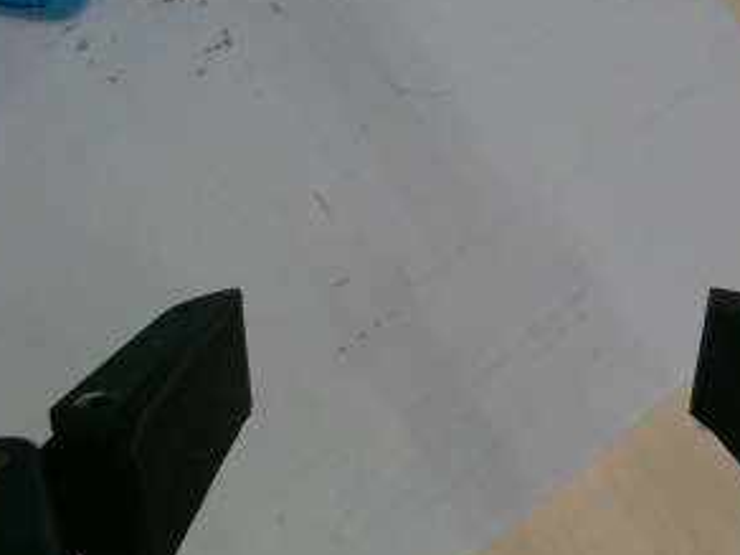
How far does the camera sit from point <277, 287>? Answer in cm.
26.9 cm
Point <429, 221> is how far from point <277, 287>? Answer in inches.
3.2 in
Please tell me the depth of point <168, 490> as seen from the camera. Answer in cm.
7.3 cm
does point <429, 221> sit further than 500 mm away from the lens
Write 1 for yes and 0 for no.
0
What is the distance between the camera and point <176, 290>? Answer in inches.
10.5 in
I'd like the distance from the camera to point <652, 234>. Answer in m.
0.284 m
